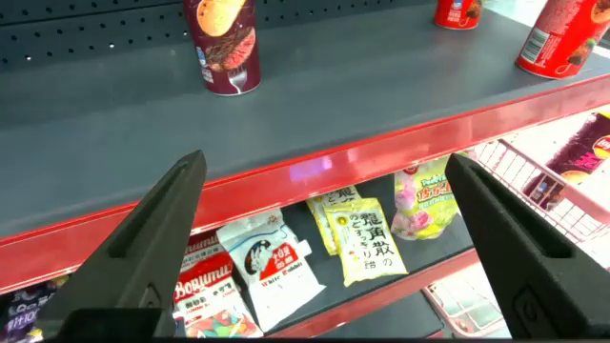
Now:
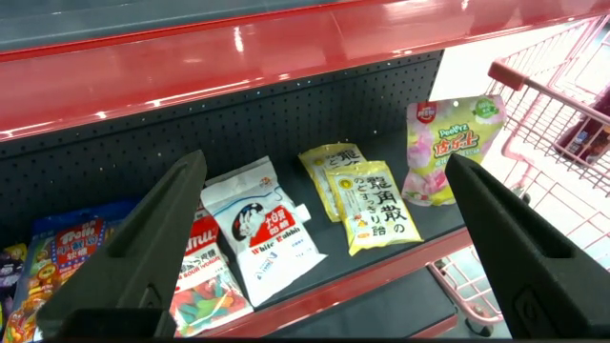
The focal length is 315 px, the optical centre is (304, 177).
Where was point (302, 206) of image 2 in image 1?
[304, 241]
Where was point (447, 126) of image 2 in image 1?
[428, 176]
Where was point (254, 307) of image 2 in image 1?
[263, 332]
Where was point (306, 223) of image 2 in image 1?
[307, 257]
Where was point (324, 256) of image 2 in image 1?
[323, 287]
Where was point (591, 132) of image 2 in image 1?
[549, 184]
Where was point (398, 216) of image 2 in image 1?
[387, 251]
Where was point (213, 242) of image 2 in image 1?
[229, 276]
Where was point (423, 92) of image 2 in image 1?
hidden
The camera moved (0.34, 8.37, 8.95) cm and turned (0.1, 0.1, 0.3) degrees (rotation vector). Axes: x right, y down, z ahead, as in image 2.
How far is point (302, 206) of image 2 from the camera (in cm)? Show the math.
In image 1: (304, 241)
Lens distortion: small
Without the rotation = (304, 241) rotated by (-0.1, -0.1, -0.3) degrees = (304, 242)
Disparity in y = 242 - 206 = 36 px
Pixels from centre = 242 - 177 = 65 px
Depth = (focal length * move down - pixels from centre * move ahead) / disparity = (315 * 8.37 - 65 * 8.95) / 36 = (2636.55 - 581.75) / 36 = 2054.8 / 36 = 57.1 cm
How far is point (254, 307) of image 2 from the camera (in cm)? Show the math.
In image 1: (263, 332)
Lens distortion: small
Without the rotation = (263, 332) rotated by (-0.1, -0.1, -0.3) degrees = (263, 333)
Disparity in y = 333 - 307 = 26 px
Pixels from centre = 333 - 177 = 156 px
Depth = (focal length * move down - pixels from centre * move ahead) / disparity = (315 * 8.37 - 156 * 8.95) / 26 = (2636.55 - 1396.2) / 26 = 1240.35 / 26 = 47.7 cm
